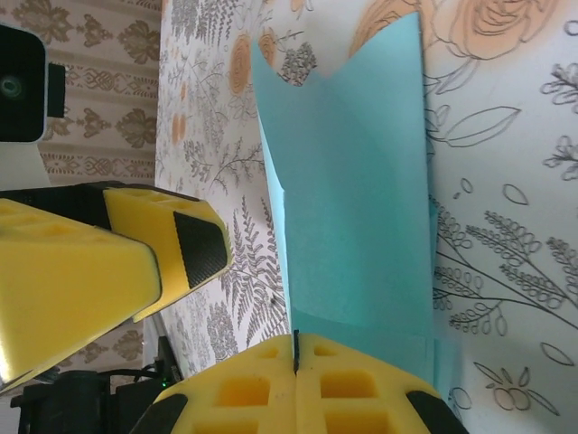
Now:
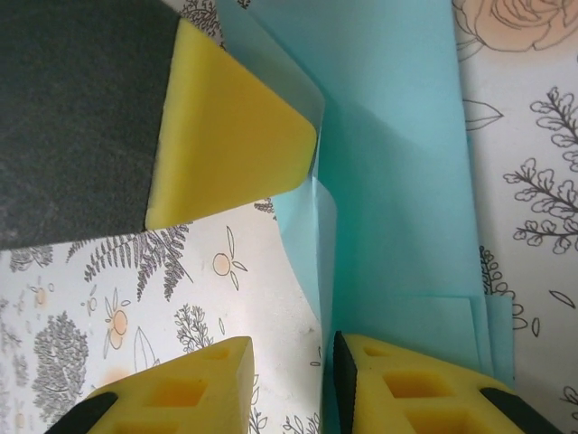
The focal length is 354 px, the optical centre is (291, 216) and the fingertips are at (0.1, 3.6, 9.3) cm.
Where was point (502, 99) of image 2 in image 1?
[514, 95]
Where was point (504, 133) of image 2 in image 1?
[529, 123]
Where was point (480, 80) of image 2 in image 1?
[489, 89]
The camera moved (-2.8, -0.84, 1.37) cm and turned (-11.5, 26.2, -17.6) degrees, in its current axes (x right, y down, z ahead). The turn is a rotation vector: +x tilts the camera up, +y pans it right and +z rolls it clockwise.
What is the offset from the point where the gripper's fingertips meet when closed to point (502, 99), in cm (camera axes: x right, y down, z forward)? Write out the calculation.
In image 1: (514, 95)
Lens distortion: small
Corrected for the turn = (514, 95) rotated by (11.5, -26.2, 17.6) degrees = (369, 83)
Shift in x = 369 - 502 = -133 px
Pixels from centre = 369 - 291 = 78 px
Depth = (focal length · move right - pixels from centre · move ahead) / shift = (354 · (-2.8) - 78 · 1.37) / (-133) = (-991.2 - 106.86) / (-133) = -1098.06 / (-133) = 8.3 cm
Right of the camera = (x - centre x) · depth / focal length = (502 - 291) · 8.3 / 354 = 4.9 cm
Down from the camera = (y - centre y) · depth / focal length = (99 - 216) · 8.3 / 354 = -2.7 cm
From the fingertips = (right, down, depth) - fingertips = (4.9, -2.7, 8.3) - (0.1, 3.6, 9.3) = (4.8, -6.3, -1.0) cm
If I closed now, would that point be between the fingertips? no
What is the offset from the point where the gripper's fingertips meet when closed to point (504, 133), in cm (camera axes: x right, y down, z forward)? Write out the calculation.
In image 1: (529, 123)
Lens distortion: small
Corrected for the turn = (529, 123) rotated by (11.5, -26.2, 17.6) degrees = (370, 113)
Shift in x = 370 - 504 = -134 px
Pixels from centre = 370 - 291 = 79 px
Depth = (focal length · move right - pixels from centre · move ahead) / shift = (354 · (-2.8) - 79 · 1.37) / (-134) = (-991.2 - 108.23) / (-134) = -1099.43 / (-134) = 8.2 cm
Right of the camera = (x - centre x) · depth / focal length = (504 - 291) · 8.2 / 354 = 4.9 cm
Down from the camera = (y - centre y) · depth / focal length = (133 - 216) · 8.2 / 354 = -1.9 cm
From the fingertips = (right, down, depth) - fingertips = (4.9, -1.9, 8.2) - (0.1, 3.6, 9.3) = (4.8, -5.5, -1.1) cm
If I closed now, would that point be between the fingertips? no
